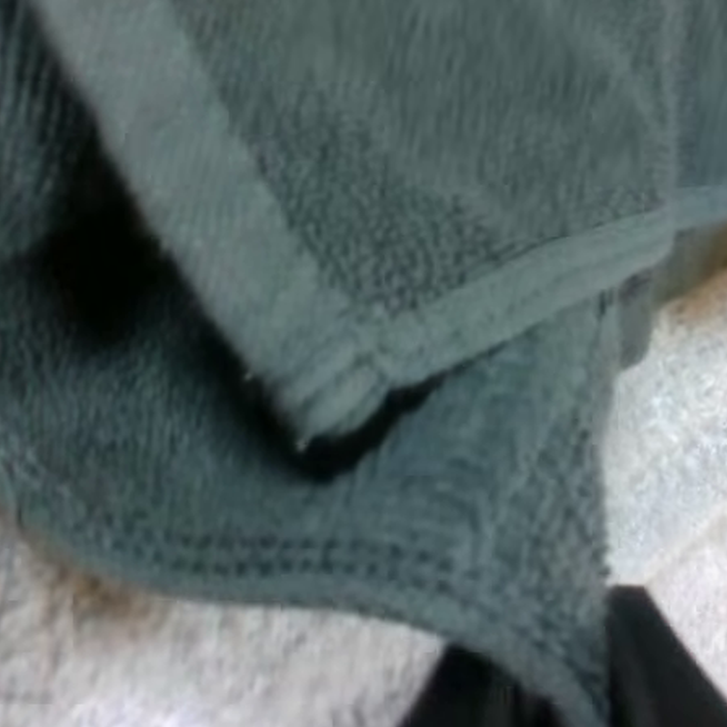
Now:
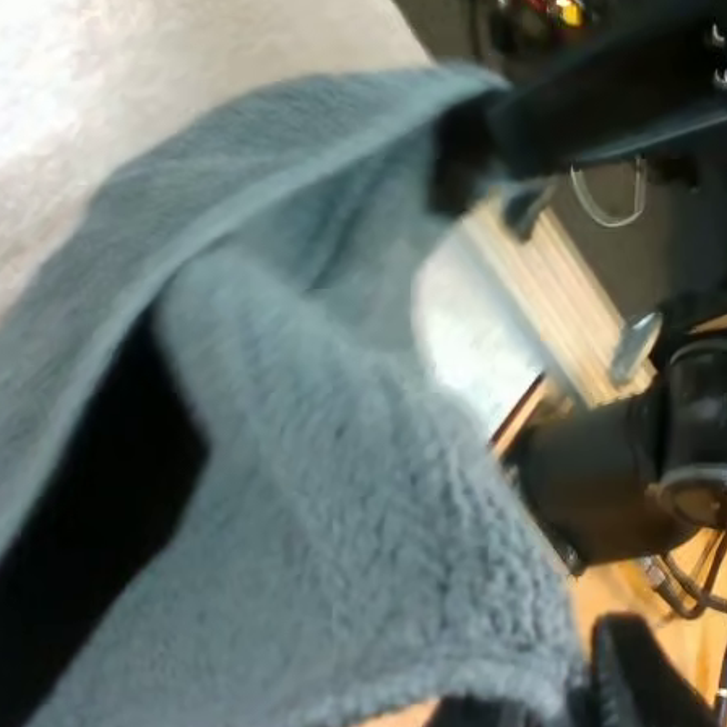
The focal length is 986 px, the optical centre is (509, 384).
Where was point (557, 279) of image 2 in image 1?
out of view
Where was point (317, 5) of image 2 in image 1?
out of view
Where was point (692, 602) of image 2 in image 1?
out of view
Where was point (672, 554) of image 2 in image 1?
out of view
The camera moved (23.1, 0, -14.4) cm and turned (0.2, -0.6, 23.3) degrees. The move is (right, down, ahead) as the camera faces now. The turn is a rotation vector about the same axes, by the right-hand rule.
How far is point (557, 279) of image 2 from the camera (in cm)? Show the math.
In image 1: out of view, so can't triangulate
Depth by eye: about 66.1 cm
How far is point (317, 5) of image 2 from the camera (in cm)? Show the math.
In image 1: out of view, so can't triangulate
Depth by eye: about 56.0 cm
